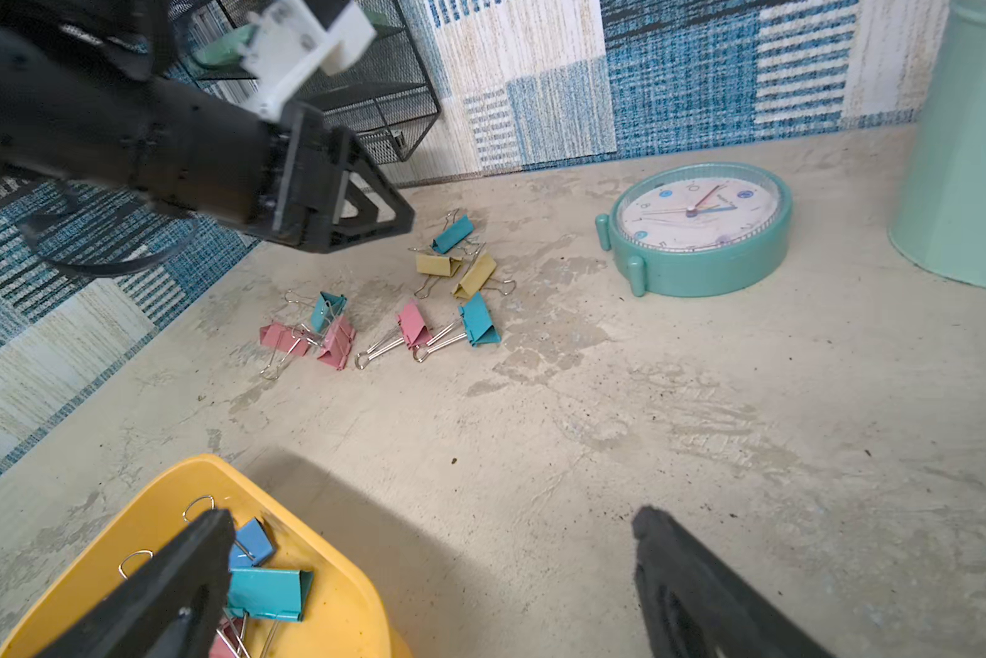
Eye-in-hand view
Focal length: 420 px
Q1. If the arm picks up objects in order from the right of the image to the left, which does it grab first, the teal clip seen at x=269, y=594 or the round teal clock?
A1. The round teal clock

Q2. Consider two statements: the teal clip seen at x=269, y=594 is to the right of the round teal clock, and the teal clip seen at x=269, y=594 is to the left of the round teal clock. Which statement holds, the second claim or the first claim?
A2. The second claim

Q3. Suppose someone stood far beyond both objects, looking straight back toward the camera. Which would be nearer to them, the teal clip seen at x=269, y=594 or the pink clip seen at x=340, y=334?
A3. The pink clip

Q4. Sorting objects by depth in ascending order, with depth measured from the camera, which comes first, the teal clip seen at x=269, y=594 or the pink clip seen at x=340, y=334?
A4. The teal clip

